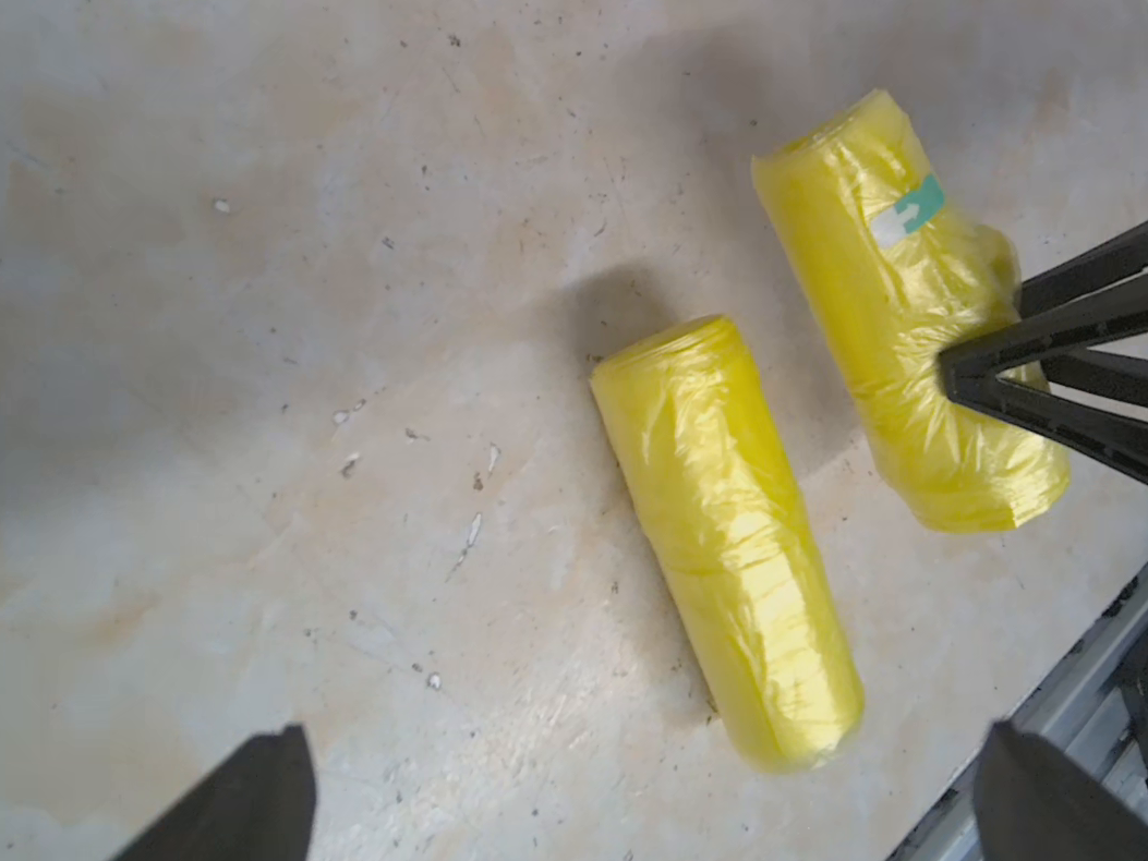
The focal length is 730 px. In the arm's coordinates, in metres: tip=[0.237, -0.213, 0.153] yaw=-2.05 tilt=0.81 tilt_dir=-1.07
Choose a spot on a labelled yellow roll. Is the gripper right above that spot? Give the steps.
Labelled yellow roll: at (890, 304)
Where the gripper would land: (387, 604)
Gap right in the image ≈ 0.128 m
Gap up in the image ≈ 0.083 m
Image right, in the arm's axes = (cos(yaw), sin(yaw)) = (cos(-2.05), sin(-2.05)) = (-0.461, -0.887)
Image up, in the arm's axes = (-sin(yaw), cos(yaw)) = (0.887, -0.461)
Move = gap right × image right + gap up × image up = 0.128 × (-0.461, -0.887) + 0.083 × (0.887, -0.461) = (0.015, -0.152) m
Target = tip + move = (0.237, -0.213) + (0.015, -0.152) = (0.252, -0.365) m
Length of the move = √(0.015² + (-0.152)²) = 0.153 m
Lined up (within 0.02 m)? 0.153 ≥ 0.02, so no
